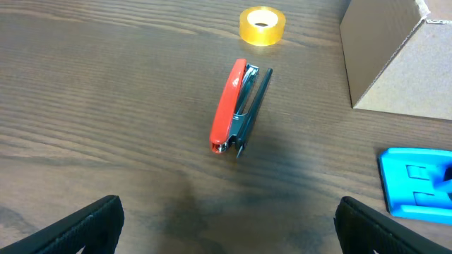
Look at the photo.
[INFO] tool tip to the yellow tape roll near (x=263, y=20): 25.4 centimeters
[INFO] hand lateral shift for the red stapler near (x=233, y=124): 0.5 centimeters to the right
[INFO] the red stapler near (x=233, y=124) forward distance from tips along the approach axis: 10.7 centimeters
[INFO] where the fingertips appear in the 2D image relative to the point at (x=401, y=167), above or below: below
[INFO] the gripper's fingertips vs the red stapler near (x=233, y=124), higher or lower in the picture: lower
